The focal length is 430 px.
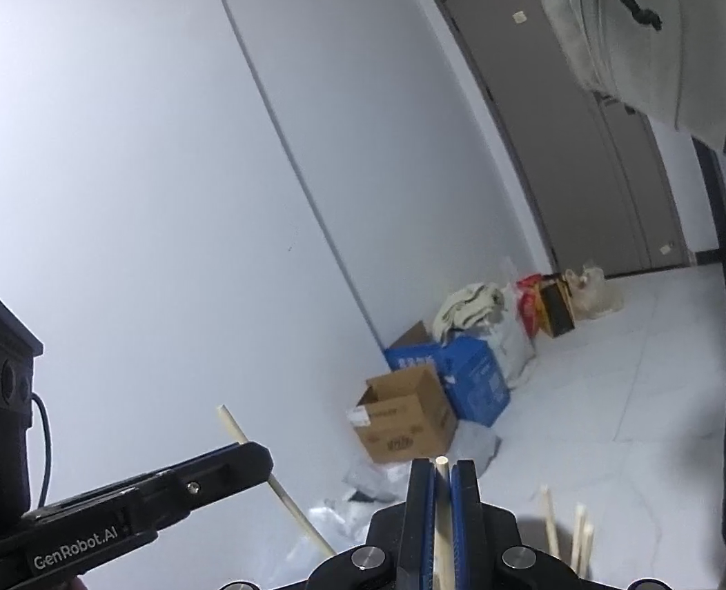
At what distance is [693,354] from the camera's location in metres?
1.15

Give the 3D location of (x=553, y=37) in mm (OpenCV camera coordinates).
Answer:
(925, -1450, 1838)

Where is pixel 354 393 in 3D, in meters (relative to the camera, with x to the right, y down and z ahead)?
(-0.032, 0.323, 1.384)

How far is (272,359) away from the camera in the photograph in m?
1.22

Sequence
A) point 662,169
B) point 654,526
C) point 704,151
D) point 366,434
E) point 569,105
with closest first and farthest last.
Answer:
point 704,151 → point 654,526 → point 366,434 → point 662,169 → point 569,105

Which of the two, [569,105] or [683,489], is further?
[569,105]

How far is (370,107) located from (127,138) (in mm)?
1040

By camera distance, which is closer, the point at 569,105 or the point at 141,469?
the point at 141,469

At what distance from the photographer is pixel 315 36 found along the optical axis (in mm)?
1576

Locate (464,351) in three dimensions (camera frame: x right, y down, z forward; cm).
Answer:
(34.4, 19.2, 141.3)

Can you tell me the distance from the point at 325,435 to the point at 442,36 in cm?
227.8

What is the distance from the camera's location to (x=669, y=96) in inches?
7.84

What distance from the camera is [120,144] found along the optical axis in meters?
1.01

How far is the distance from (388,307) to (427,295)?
0.774ft

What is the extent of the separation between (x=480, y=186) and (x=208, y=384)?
1.73 meters

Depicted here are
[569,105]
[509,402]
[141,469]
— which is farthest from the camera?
[569,105]

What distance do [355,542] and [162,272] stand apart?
88.4cm

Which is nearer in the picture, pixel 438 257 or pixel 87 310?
pixel 87 310

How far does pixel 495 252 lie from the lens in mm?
2166

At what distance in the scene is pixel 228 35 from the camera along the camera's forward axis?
1296mm

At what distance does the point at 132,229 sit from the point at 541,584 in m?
1.19

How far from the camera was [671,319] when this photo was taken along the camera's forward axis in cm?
144.2

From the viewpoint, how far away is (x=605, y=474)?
2.994ft
